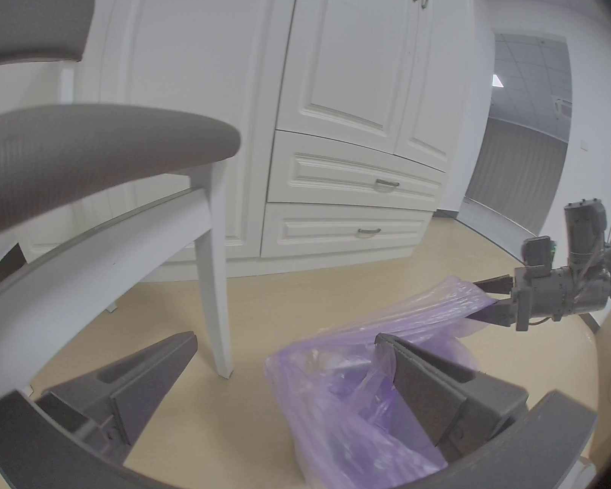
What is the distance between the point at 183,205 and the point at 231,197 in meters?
0.35

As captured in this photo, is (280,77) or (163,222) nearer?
(163,222)

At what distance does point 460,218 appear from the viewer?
82.56 inches

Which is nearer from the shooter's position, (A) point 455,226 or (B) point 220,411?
(B) point 220,411

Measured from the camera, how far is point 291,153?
45.4 cm

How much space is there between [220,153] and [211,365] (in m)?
0.43

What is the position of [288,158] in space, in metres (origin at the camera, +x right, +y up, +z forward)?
(-0.039, 0.212, 0.459)

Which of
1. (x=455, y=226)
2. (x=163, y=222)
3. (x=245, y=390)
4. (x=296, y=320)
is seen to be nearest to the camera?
(x=163, y=222)

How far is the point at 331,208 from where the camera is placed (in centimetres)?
59.7

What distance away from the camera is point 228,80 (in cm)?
31.2

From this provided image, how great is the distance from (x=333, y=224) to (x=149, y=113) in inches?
23.60

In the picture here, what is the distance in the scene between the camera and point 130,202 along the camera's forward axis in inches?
13.84

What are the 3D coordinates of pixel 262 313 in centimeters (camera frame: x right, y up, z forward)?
(-11.6, -19.0, 51.6)

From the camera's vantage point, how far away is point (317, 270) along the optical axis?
0.73 meters

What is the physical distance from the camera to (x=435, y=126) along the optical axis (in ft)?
1.94

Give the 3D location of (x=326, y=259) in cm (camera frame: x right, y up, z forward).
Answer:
(7.8, -5.5, 72.5)

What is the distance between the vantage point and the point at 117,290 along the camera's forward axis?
7.9 cm

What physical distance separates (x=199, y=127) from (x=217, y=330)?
0.847 feet

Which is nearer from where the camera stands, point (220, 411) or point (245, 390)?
point (220, 411)

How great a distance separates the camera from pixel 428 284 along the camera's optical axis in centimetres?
78.7

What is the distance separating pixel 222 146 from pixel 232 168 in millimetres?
346

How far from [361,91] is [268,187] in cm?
36.3

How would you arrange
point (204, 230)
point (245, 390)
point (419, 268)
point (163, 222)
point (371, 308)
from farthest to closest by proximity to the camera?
point (419, 268), point (371, 308), point (245, 390), point (204, 230), point (163, 222)
